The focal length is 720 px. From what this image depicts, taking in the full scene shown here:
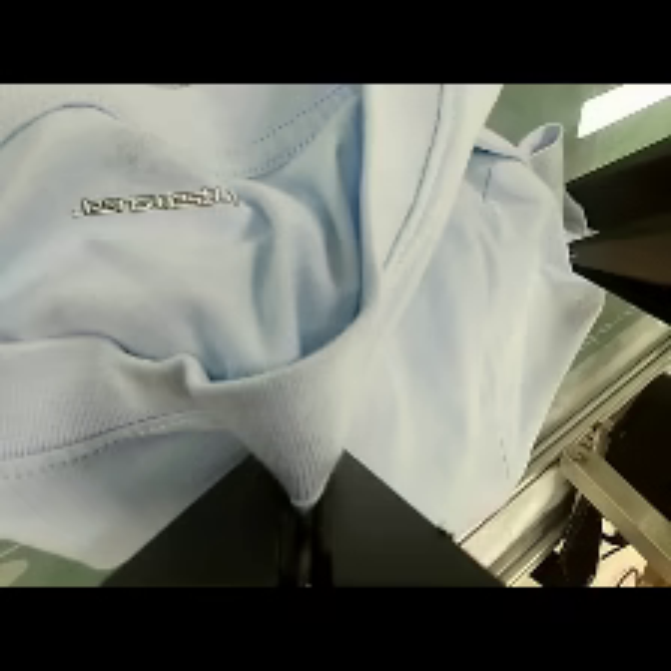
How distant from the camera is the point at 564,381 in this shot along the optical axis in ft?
1.707

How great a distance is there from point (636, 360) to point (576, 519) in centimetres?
14.4

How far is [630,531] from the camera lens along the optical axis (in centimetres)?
49.1

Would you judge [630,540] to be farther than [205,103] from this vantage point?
Yes

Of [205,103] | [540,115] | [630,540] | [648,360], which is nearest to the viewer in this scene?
[205,103]

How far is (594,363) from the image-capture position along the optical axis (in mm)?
543

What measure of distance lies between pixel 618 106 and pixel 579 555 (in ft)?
1.264

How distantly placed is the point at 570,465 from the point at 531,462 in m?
0.036

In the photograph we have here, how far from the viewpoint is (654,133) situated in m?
0.450

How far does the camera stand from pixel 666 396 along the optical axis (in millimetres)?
590

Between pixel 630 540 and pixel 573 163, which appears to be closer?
pixel 573 163

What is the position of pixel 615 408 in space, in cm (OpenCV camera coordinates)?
(24.2, 4.9, 57.5)

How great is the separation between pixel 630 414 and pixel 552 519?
0.112 m

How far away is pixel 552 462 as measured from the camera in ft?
1.781

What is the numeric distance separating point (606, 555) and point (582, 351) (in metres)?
0.218

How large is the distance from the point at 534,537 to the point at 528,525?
2.6 cm

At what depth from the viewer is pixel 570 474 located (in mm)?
542

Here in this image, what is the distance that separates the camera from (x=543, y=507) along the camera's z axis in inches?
23.44

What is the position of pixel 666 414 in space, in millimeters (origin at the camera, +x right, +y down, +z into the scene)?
(285, 54, 579)

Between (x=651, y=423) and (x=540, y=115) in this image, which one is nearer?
(x=540, y=115)

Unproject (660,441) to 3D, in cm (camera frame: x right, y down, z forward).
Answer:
(27.4, 7.4, 56.5)

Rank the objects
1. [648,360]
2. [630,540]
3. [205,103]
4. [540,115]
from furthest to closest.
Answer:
[648,360] → [630,540] → [540,115] → [205,103]

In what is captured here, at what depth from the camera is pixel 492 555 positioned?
1.859 feet
